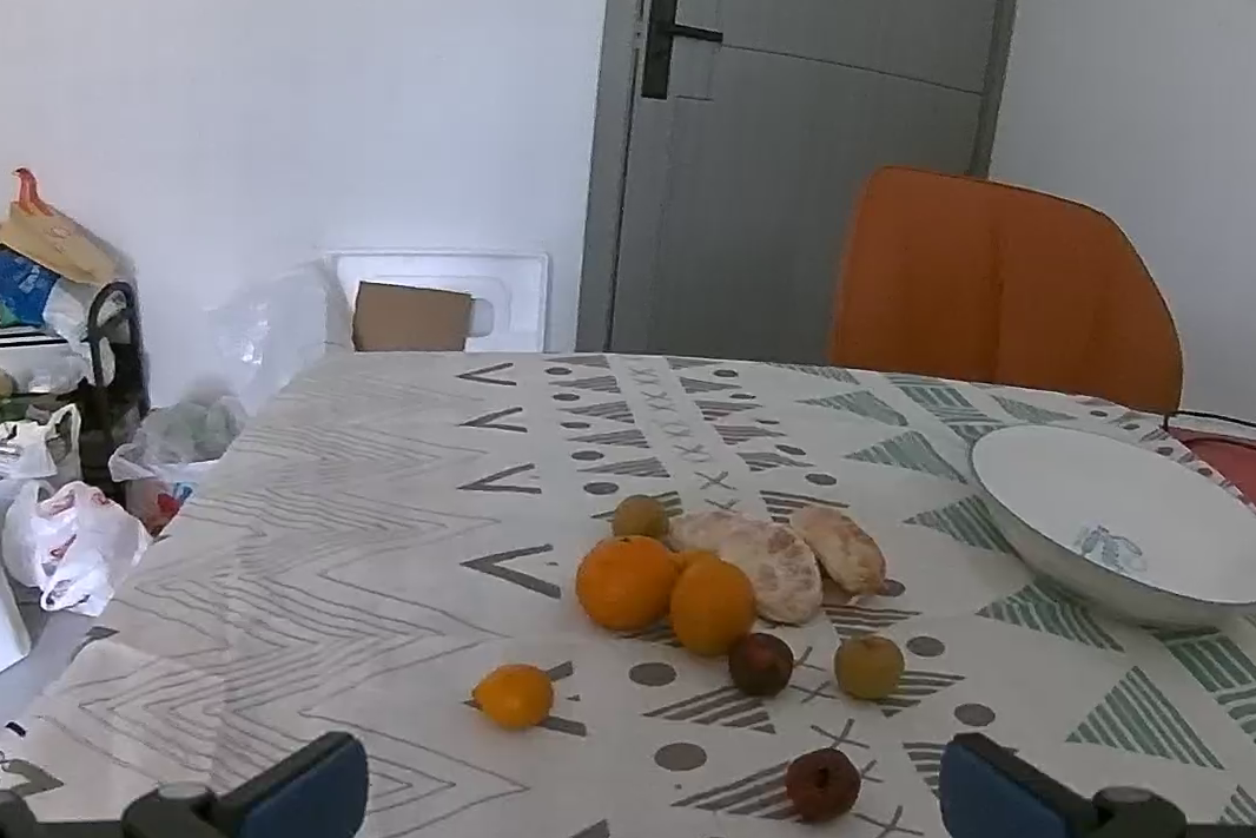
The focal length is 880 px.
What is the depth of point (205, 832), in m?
0.081
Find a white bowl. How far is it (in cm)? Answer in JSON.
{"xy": [1115, 519], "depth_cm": 49.7}
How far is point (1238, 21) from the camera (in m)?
0.962
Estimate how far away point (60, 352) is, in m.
1.460
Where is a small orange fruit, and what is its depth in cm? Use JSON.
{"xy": [709, 609], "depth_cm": 34.4}
